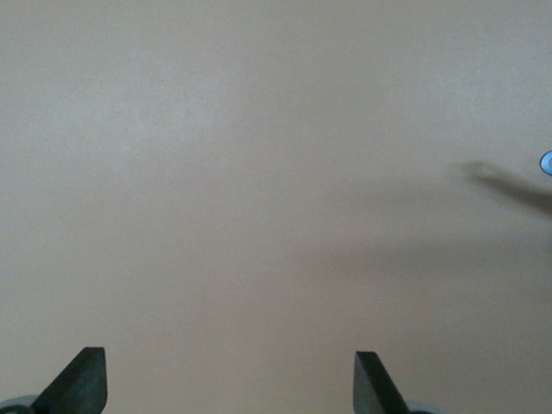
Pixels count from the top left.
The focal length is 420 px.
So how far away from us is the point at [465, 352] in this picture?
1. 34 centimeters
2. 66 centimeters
2
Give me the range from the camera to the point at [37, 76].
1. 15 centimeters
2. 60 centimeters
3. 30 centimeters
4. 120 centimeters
2
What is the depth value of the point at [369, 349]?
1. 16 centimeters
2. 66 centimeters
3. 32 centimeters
2
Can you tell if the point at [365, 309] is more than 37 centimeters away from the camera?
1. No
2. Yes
2
